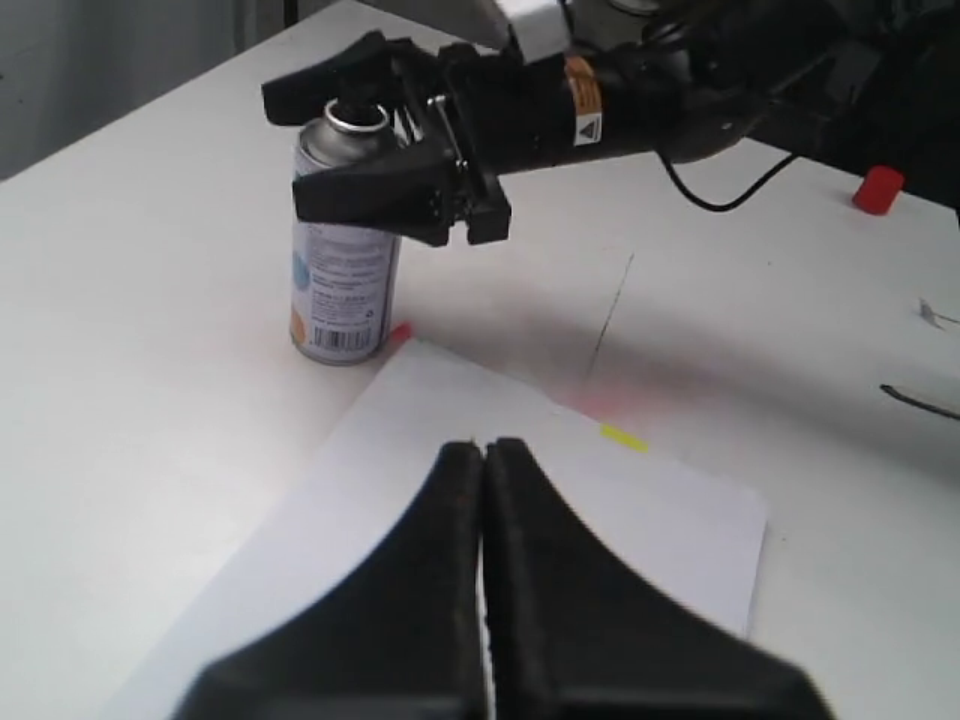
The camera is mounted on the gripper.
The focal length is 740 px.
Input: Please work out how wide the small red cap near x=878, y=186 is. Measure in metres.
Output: It's about 0.035 metres across.
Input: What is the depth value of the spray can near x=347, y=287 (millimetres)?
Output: I'd estimate 397 millimetres.
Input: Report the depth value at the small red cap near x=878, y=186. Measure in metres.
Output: Looks like 0.721 metres.
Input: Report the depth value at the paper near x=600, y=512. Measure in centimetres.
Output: Estimated at 40.0 centimetres.
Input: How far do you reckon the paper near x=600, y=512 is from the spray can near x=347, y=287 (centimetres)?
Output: Best guess: 18.3 centimetres.
